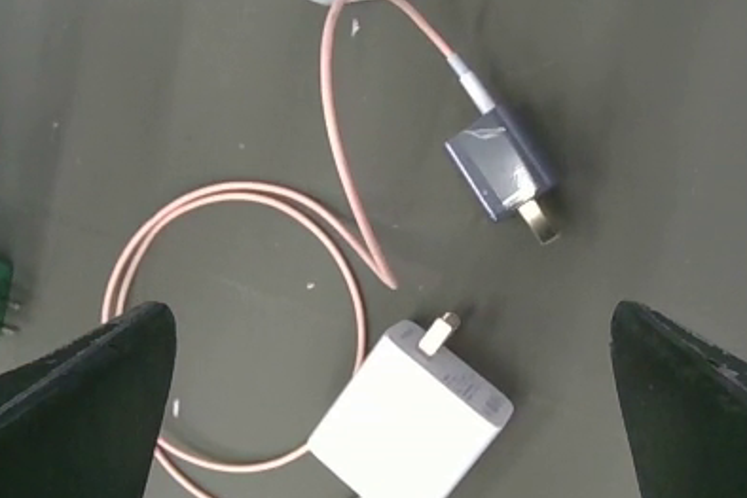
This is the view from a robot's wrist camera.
> Which way must the grey USB plug at (497, 171) move to be centred horizontally in the photo, right or left?
[A] right
[B] left
[B] left
> What should the robot do to move the white charger at (412, 428) to where the grey USB plug at (497, 171) is? Give the distances along the camera's left/right, up/down and forward/back.
[A] 1.1 inches left / 3.6 inches down / 0.5 inches back
[B] 1.1 inches right / 3.6 inches up / 0.5 inches back
[C] 1.1 inches left / 3.6 inches up / 0.5 inches back
[D] 1.1 inches right / 3.6 inches down / 0.5 inches back
[B] 1.1 inches right / 3.6 inches up / 0.5 inches back
